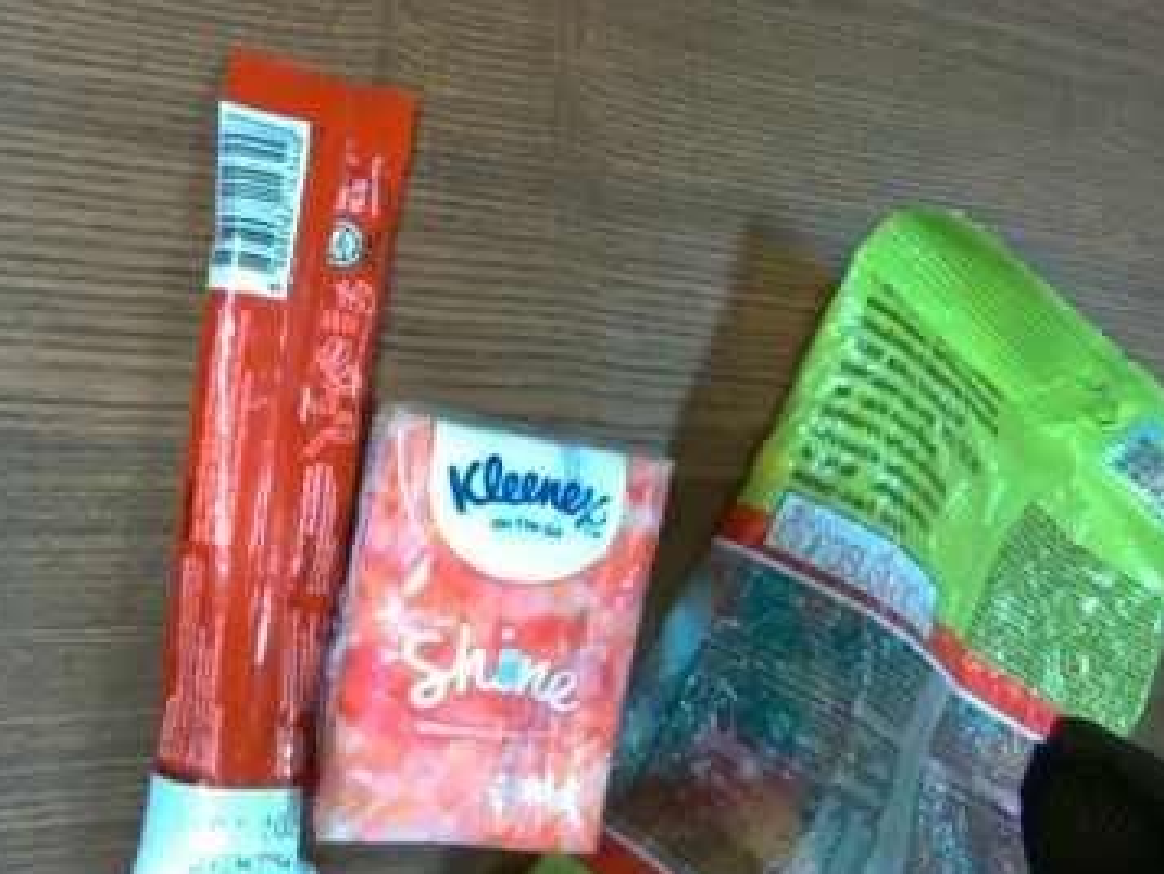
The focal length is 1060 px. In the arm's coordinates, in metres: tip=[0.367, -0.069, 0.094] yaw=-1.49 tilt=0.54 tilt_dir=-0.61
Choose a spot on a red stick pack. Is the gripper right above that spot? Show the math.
Red stick pack: at (317, 135)
Where the gripper would land: (305, 570)
Gap right in the image ≈ 0.004 m
Gap up in the image ≈ 0.076 m
Image right, in the arm's axes = (cos(yaw), sin(yaw)) = (cos(-1.49), sin(-1.49)) = (0.081, -0.997)
Image up, in the arm's axes = (-sin(yaw), cos(yaw)) = (0.997, 0.081)
Move = gap right * image right + gap up * image up = 0.004 * (0.081, -0.997) + 0.076 * (0.997, 0.081) = (0.076, 0.002) m
Goal = tip + move = (0.367, -0.069) + (0.076, 0.002) = (0.443, -0.067) m
Length of the move = sqrt(0.076^2 + 0.002^2) = 0.076 m
Lined up (within 0.02 m)? 0.076 >= 0.02, so no
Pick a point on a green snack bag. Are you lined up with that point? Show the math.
Green snack bag: at (927, 598)
Where the gripper would land: (305, 570)
Gap right in the image ≈ 0.128 m
Gap up in the image ≈ -0.013 m
Image right, in the arm's axes = (cos(yaw), sin(yaw)) = (cos(-1.49), sin(-1.49)) = (0.081, -0.997)
Image up, in the arm's axes = (-sin(yaw), cos(yaw)) = (0.997, 0.081)
Move = gap right * image right + gap up * image up = 0.128 * (0.081, -0.997) + (-0.013) * (0.997, 0.081) = (-0.003, -0.129) m
Goal = tip + move = (0.367, -0.069) + (-0.003, -0.129) = (0.364, -0.198) m
Length of the move = sqrt((-0.003)^2 + (-0.129)^2) = 0.129 m
Lined up (within 0.02 m)? 0.129 >= 0.02, so no
